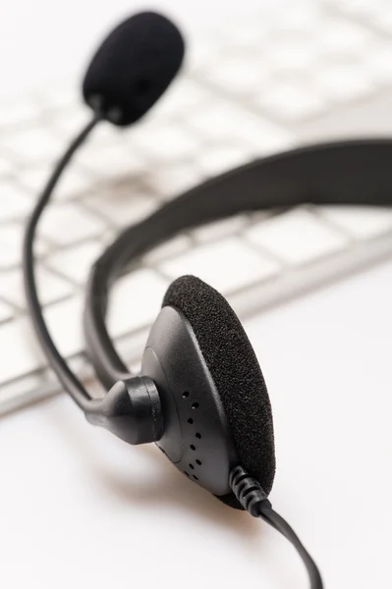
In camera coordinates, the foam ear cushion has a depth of three hundred eight millimetres.
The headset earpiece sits three hundred eight millimetres from the camera.
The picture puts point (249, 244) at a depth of four hundred thirty-one millimetres.
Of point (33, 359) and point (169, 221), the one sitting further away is point (169, 221).
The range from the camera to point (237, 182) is four hundred thirty-nine millimetres.
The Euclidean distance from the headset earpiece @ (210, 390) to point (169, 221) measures one hundred twenty-four millimetres.
